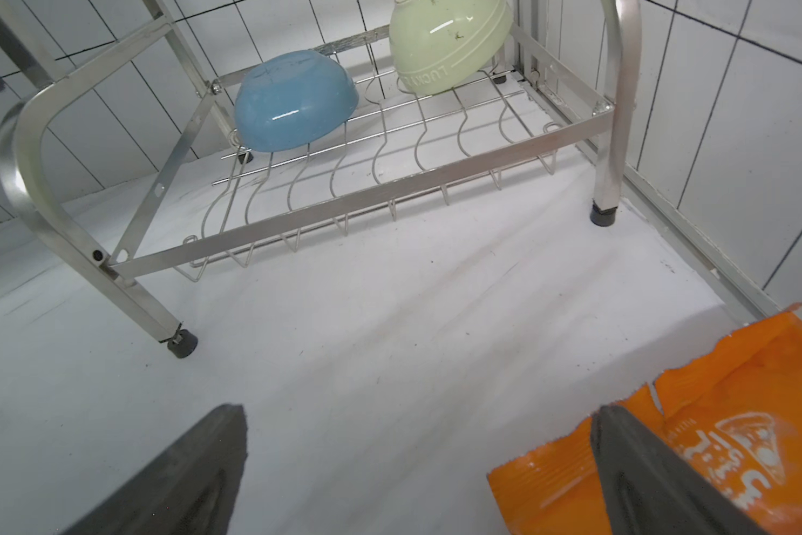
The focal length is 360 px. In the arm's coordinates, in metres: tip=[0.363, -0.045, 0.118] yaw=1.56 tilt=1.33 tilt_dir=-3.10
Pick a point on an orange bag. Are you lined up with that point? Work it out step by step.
Orange bag: pixel (787, 425)
Where the gripper would land if lowered vertically: (468, 523)
Gap right in the image ≈ 0.128 m
Gap up in the image ≈ 0.019 m
Image right, in the arm's axes = (cos(yaw), sin(yaw)) = (cos(1.56), sin(1.56)) = (0.011, 1.000)
Image up, in the arm's axes = (-sin(yaw), cos(yaw)) = (-1.000, 0.011)
Move = gap right · image right + gap up · image up = 0.128 · (0.011, 1.000) + 0.019 · (-1.000, 0.011) = (-0.018, 0.128) m
Target = tip + move = (0.363, -0.045) + (-0.018, 0.128) = (0.345, 0.083) m
Length of the move = √((-0.018)² + 0.128²) = 0.129 m
Lined up (within 0.02 m)? 0.129 ≥ 0.02, so no
